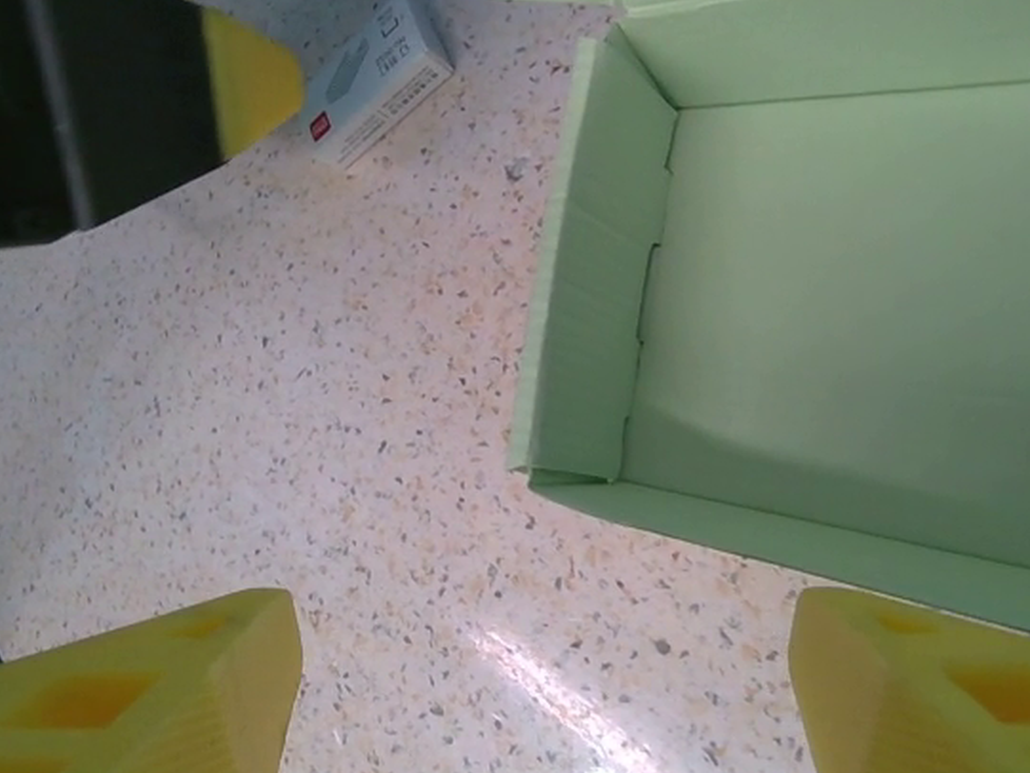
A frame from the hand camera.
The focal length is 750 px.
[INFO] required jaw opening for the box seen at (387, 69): 3 centimetres
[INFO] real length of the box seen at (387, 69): 6 centimetres
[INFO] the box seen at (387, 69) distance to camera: 24 centimetres
